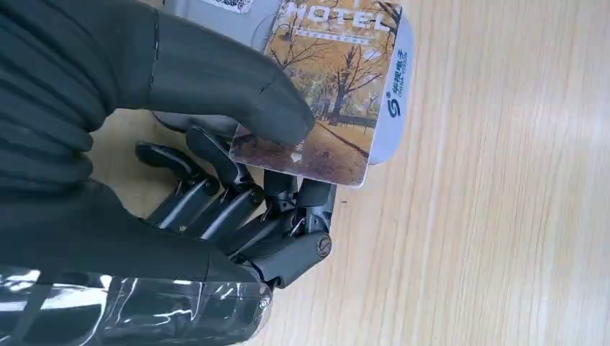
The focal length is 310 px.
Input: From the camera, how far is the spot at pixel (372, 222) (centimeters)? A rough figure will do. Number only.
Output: 18
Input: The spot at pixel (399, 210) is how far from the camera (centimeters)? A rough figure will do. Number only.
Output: 19
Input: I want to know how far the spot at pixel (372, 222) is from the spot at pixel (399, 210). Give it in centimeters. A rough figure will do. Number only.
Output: 2
